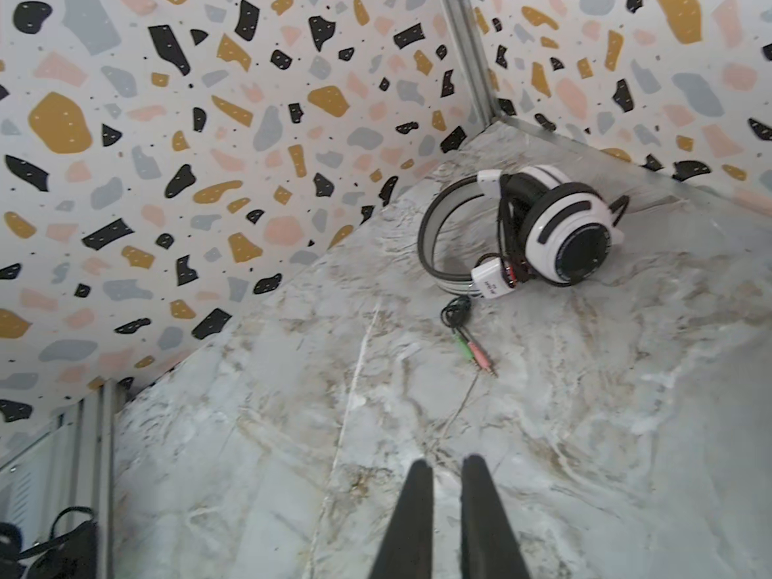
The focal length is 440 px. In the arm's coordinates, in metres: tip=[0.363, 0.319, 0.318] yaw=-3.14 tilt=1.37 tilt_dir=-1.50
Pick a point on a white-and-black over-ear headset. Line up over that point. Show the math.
White-and-black over-ear headset: at (550, 233)
Going straight down, the gripper lands: below the picture
Error right in the picture: about 0.043 m
Error up in the picture: about 0.293 m
Picture right, in the arm's axes = (cos(yaw), sin(yaw)) = (cos(-3.14), sin(-3.14)) = (-1.000, -0.002)
Picture up, in the arm's axes = (-sin(yaw), cos(yaw)) = (0.002, -1.000)
Move = error right * picture right + error up * picture up = 0.043 * (-1.000, -0.002) + 0.293 * (0.002, -1.000) = (-0.042, -0.293) m
Goal = tip + move = (0.363, 0.319) + (-0.042, -0.293) = (0.321, 0.026) m
Distance to move = sqrt((-0.042)^2 + (-0.293)^2) = 0.296 m
Lined up before the move (within 0.02 m)? 0.296 >= 0.02, so no
